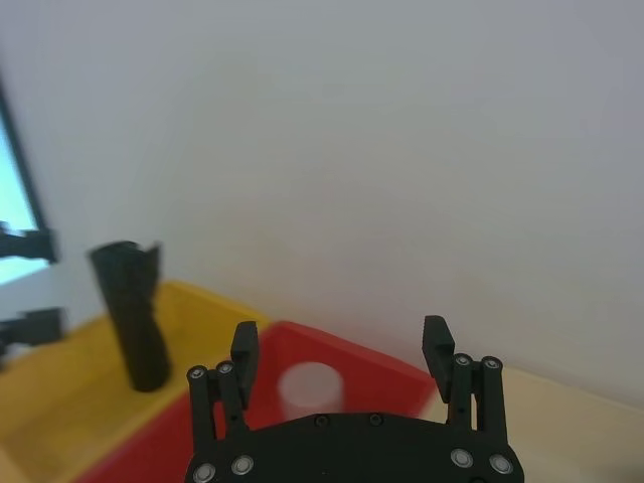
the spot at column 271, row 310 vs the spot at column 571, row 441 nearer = spot at column 571, row 441
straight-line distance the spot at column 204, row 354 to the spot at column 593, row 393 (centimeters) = 38.0
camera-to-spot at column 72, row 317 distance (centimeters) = 55.4
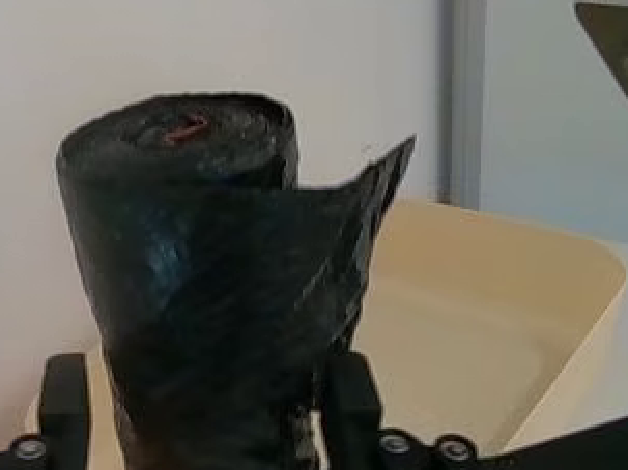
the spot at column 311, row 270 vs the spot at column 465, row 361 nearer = spot at column 311, row 270
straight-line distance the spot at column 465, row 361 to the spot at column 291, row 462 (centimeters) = 47.4
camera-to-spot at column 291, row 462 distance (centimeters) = 16.1
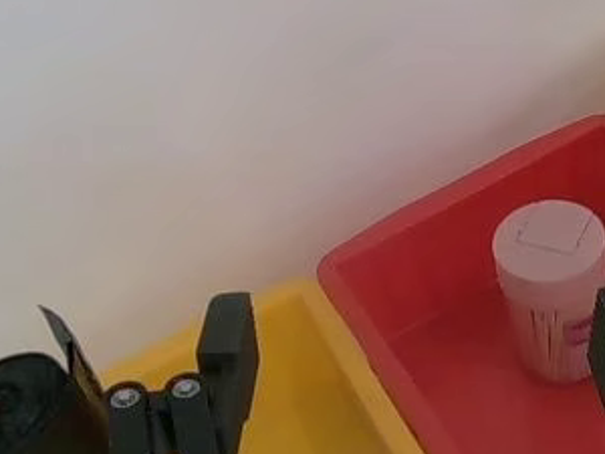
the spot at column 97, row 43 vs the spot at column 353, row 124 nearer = spot at column 97, row 43
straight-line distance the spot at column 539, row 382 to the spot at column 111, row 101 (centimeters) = 24.4
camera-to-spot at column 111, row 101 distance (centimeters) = 37.7
